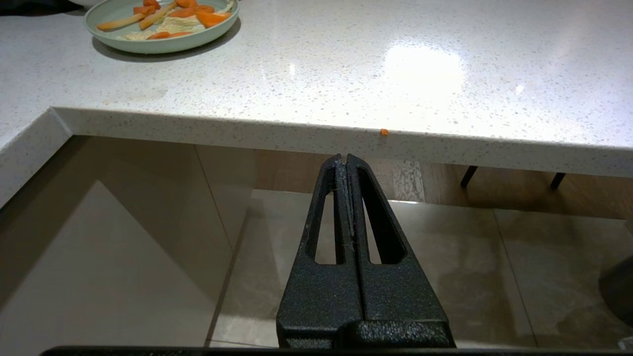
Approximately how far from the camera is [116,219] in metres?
0.466

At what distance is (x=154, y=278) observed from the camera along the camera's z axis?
1.917 ft

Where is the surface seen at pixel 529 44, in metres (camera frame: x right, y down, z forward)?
(0.289, -0.189, 0.432)

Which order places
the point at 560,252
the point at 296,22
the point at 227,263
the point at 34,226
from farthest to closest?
1. the point at 560,252
2. the point at 227,263
3. the point at 296,22
4. the point at 34,226

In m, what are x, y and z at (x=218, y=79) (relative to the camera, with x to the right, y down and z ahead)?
(-0.110, -0.116, 0.357)

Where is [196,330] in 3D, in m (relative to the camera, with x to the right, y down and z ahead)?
(-0.305, 0.370, 0.803)

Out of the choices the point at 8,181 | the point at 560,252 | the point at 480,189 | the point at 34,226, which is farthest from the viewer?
the point at 480,189

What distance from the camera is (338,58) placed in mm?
395

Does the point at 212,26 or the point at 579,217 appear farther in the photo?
the point at 579,217

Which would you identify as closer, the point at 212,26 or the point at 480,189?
the point at 212,26

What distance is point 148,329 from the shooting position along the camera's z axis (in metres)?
0.578

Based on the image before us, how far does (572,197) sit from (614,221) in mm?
162

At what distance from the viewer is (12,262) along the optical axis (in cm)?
32.0

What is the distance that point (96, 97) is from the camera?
332 millimetres

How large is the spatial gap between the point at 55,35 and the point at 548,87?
2.068ft

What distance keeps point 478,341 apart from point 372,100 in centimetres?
96.5

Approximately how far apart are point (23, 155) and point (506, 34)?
0.594 m

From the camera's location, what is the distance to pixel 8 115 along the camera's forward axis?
310mm

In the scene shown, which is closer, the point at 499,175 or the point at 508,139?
the point at 508,139

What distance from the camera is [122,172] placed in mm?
468

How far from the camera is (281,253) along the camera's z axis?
1183 mm

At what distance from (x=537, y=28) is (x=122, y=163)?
0.642 m

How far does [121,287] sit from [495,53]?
0.631 meters
